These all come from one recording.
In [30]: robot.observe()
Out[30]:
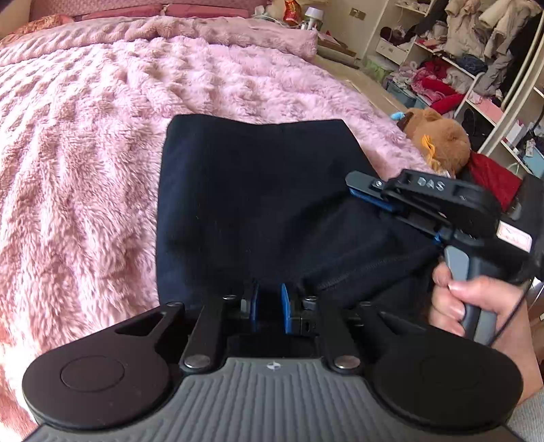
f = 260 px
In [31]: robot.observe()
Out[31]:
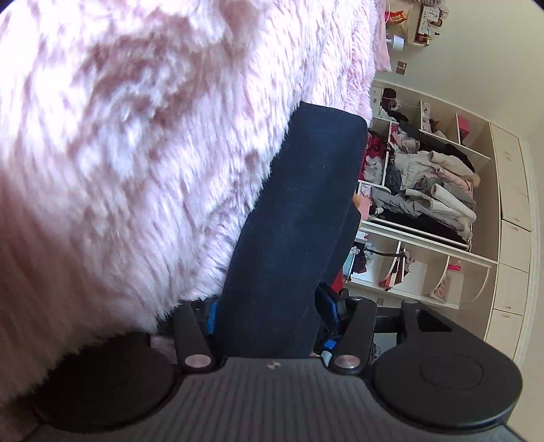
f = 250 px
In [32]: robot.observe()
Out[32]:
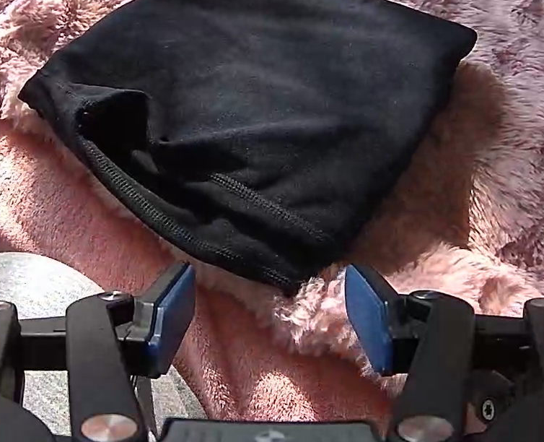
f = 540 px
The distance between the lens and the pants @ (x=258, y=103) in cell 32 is 32 centimetres.
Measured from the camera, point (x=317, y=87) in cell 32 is 33 centimetres away.
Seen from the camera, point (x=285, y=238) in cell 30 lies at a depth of 19 centimetres.
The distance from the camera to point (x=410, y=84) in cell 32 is 32 centimetres.
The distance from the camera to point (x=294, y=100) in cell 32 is 32 centimetres.
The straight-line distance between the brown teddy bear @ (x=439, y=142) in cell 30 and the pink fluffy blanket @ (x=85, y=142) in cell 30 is 64 centimetres.
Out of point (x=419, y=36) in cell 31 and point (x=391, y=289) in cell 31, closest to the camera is point (x=419, y=36) in cell 31.
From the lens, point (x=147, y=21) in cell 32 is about 36 centimetres away.
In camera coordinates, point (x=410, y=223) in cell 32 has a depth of 31 centimetres.
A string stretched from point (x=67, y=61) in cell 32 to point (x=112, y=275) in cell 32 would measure 14 centimetres.
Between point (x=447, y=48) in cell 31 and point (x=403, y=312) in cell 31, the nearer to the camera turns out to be point (x=403, y=312) in cell 31.
